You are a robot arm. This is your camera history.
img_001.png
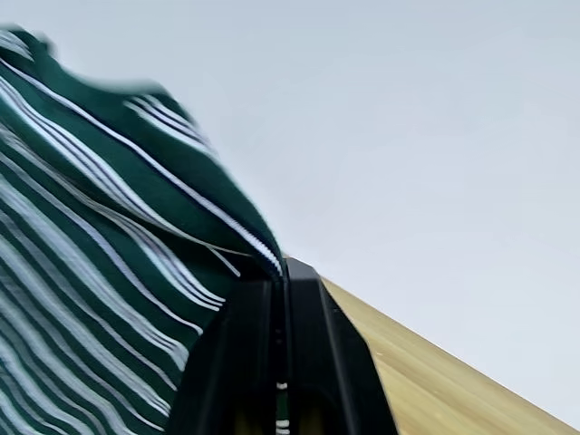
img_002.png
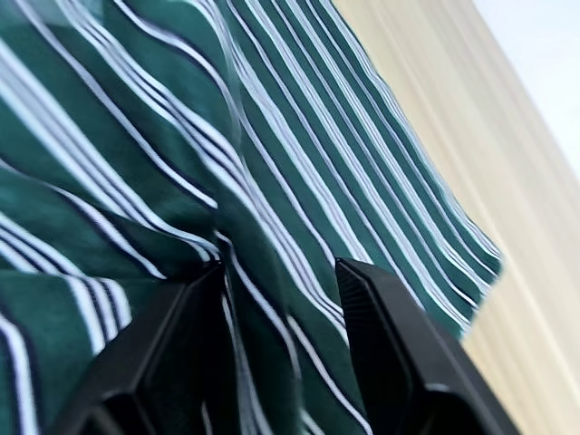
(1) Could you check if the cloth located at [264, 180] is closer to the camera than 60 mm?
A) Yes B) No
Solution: B) No
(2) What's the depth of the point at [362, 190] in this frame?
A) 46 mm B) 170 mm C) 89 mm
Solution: B) 170 mm
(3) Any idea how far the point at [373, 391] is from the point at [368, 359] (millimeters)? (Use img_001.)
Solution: 7 mm.
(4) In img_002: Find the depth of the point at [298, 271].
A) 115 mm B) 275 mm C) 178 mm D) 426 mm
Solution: A) 115 mm
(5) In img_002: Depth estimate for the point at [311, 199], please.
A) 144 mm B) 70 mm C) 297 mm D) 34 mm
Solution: A) 144 mm
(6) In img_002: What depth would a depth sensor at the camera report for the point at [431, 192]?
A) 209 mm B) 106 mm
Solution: A) 209 mm
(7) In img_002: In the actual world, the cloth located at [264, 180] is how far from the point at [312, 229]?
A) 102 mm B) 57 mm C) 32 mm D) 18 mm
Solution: C) 32 mm
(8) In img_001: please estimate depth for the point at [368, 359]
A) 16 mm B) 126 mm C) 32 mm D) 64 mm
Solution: D) 64 mm
